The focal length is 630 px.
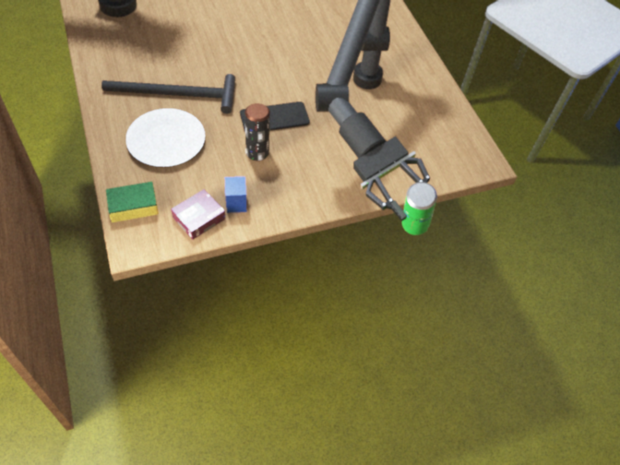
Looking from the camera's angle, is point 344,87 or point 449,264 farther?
point 449,264

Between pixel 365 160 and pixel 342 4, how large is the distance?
2.507 feet

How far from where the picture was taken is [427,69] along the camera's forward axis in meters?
1.632

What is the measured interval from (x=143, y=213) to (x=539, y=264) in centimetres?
146.3

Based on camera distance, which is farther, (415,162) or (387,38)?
(387,38)

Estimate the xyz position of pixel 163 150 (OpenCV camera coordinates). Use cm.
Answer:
(-32.9, -18.4, 141.5)

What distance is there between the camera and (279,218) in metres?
1.337

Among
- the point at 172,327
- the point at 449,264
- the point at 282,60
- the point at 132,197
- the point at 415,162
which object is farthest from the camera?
the point at 449,264

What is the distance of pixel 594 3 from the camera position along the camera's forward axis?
2.306 metres

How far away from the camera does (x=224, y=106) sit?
1.476 metres

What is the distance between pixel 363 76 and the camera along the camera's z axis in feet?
5.088

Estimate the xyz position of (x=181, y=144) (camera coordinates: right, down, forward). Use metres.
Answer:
(-0.292, -0.200, 1.429)

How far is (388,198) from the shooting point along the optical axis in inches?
45.66

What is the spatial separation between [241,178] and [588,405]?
133.0 centimetres

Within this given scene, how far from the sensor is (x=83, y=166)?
2306mm

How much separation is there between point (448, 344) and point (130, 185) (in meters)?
1.163

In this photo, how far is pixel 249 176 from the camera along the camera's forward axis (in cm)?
139.5
